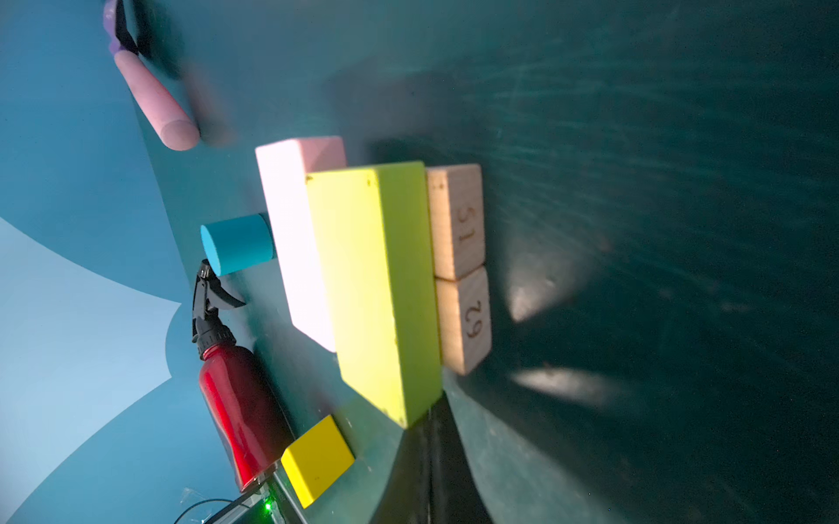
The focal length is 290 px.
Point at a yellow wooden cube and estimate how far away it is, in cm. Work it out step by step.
Pixel: (316, 459)
Endpoints: (299, 438), (333, 482)
Span in pixels = √((333 - 299)² + (482 - 438)²) = 56 px
Actual span ≈ 3.1 cm
Distance from the camera = focal length × actual span / span in pixels = 290 × 3.1 / 56 = 16.1 cm
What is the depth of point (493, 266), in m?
0.079
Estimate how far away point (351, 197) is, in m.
0.064
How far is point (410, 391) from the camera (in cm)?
7.0
